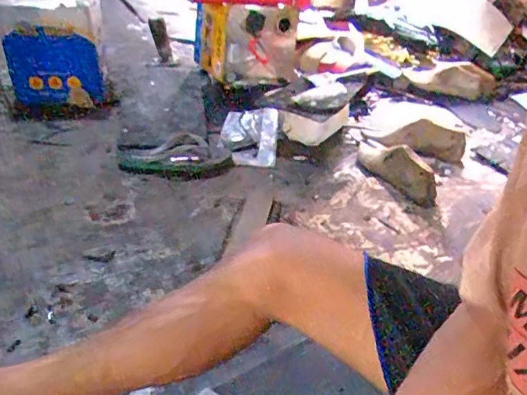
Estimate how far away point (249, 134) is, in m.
1.155
